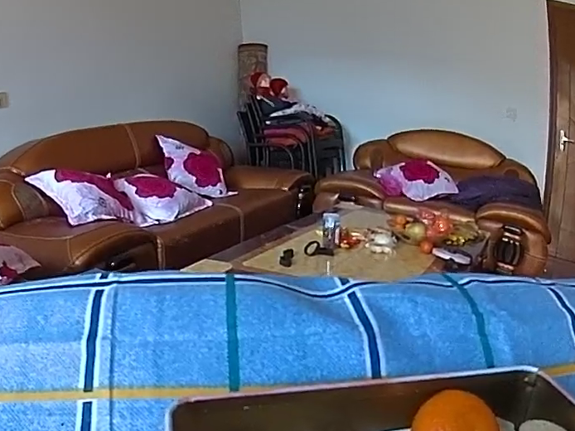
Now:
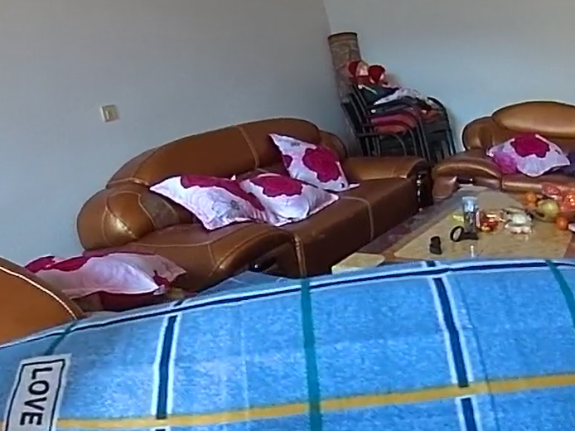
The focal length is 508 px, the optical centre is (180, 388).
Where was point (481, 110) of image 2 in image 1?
[377, 133]
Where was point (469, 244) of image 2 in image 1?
[324, 259]
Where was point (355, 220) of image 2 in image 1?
[224, 227]
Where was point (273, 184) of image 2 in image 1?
[147, 185]
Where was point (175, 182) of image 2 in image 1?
[49, 175]
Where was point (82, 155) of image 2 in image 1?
out of view
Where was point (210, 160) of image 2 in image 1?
[90, 156]
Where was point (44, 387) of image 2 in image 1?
out of view
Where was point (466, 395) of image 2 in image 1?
[89, 399]
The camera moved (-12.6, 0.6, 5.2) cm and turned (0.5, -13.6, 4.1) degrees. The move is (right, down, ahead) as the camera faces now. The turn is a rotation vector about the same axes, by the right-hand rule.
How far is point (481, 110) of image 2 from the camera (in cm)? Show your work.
Same point in image 1: (377, 133)
Lens distortion: too large to triangulate
Depth by eye: about 300.1 cm
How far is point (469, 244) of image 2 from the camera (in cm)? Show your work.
Same point in image 1: (324, 259)
Lens distortion: too large to triangulate
Depth by eye: about 134.2 cm
